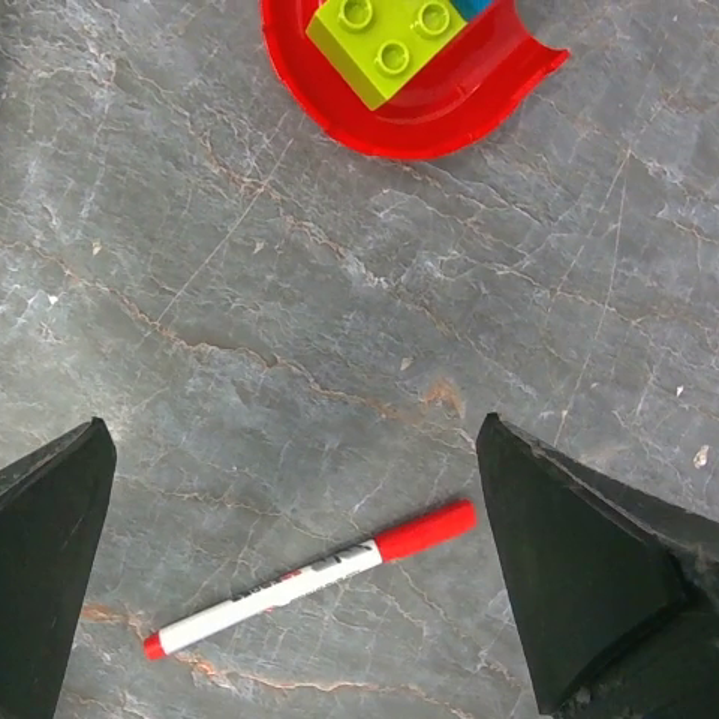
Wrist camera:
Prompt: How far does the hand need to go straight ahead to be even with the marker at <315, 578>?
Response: 0.5 inches

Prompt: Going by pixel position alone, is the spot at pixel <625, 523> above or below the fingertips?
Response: Below

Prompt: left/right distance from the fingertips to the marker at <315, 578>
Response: Right by 0.3 inches

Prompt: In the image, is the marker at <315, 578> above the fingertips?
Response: No

